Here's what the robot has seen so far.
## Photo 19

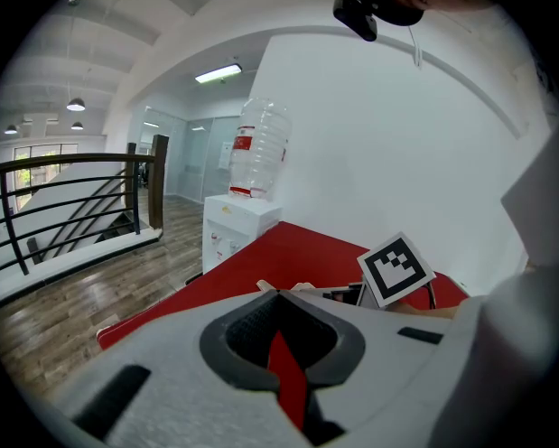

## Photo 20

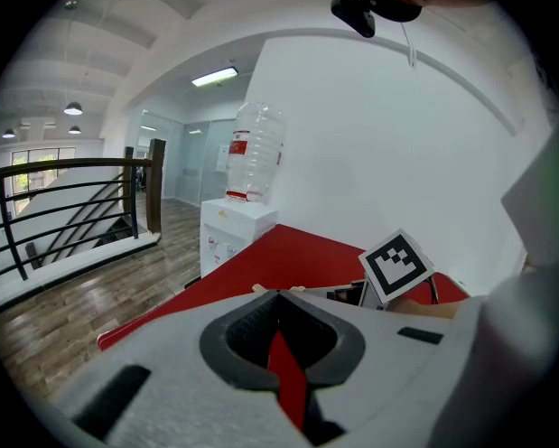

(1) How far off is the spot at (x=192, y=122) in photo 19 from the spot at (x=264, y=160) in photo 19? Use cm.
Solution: The distance is about 446.9 cm.
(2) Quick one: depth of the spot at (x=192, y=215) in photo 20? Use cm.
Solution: It's about 274.2 cm away.
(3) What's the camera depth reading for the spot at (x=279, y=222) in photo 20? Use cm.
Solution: Roughly 78.6 cm.
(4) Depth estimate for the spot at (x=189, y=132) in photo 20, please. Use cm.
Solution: The camera is 310.1 cm from the spot at (x=189, y=132) in photo 20.
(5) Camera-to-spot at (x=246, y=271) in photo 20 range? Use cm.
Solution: The depth is 33.4 cm.
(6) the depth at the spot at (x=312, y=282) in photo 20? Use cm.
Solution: It's about 35.0 cm away.
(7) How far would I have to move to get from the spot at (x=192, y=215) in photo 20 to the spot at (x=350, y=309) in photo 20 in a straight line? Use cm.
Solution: 333.3 cm
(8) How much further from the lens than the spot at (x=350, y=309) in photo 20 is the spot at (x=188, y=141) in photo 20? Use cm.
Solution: About 309.2 cm.
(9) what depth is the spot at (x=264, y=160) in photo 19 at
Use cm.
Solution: Close to 53.2 cm.
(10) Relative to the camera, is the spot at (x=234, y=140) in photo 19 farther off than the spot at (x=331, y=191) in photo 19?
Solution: nope
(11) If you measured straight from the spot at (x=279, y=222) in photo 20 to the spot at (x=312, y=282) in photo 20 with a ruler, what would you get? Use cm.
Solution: That's roughly 47.6 cm.
